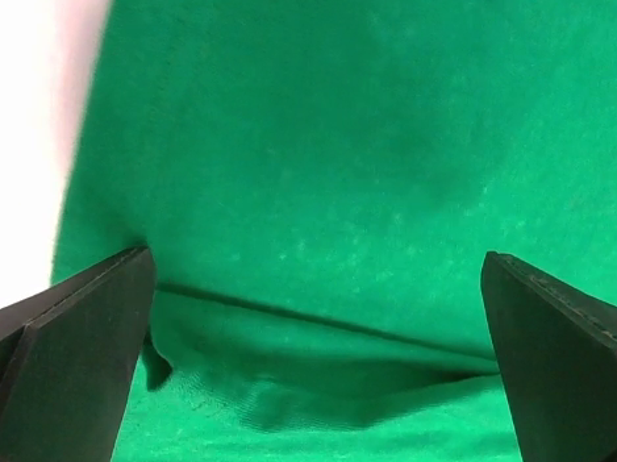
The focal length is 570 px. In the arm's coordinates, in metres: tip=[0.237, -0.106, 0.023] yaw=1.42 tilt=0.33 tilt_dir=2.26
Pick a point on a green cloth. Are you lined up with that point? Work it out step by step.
Green cloth: at (440, 67)
Going straight down, the gripper lands at: (304, 232)
Gap right in the picture ≈ 0.033 m
Gap up in the picture ≈ 0.047 m
Picture right, in the arm's axes = (cos(yaw), sin(yaw)) = (cos(1.42), sin(1.42)) = (0.150, 0.989)
Picture up, in the arm's axes = (-sin(yaw), cos(yaw)) = (-0.989, 0.150)
Move = gap right × picture right + gap up × picture up = 0.033 × (0.150, 0.989) + 0.047 × (-0.989, 0.150) = (-0.042, 0.040) m
Goal = tip + move = (0.237, -0.106) + (-0.042, 0.040) = (0.195, -0.066) m
Distance to move = √((-0.042)² + 0.040²) = 0.058 m
Lined up (within 0.02 m)? 0.058 ≥ 0.02, so no
